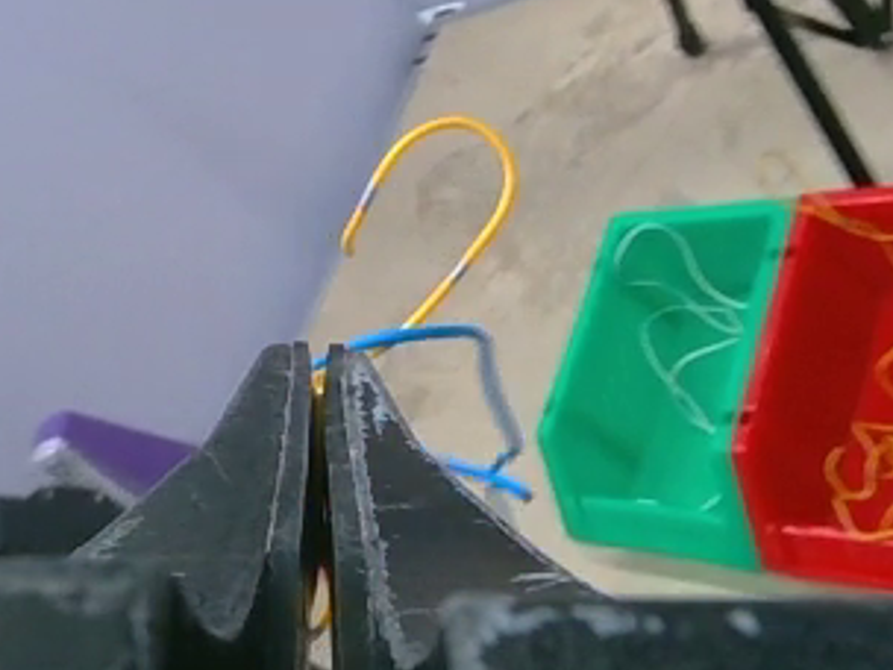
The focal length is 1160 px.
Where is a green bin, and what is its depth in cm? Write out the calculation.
Position in the image: (638, 474)
Edges: (642, 546), (676, 210)
Apparent size = √((676 - 642)² + (546 - 210)²) = 338 px
Actual size ≈ 18.0 cm
Distance = focal length · actual size / apparent size = 1160 · 18.0 / 338 = 61.8 cm
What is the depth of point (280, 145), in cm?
108.4
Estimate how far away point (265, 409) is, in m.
0.116
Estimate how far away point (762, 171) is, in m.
0.716
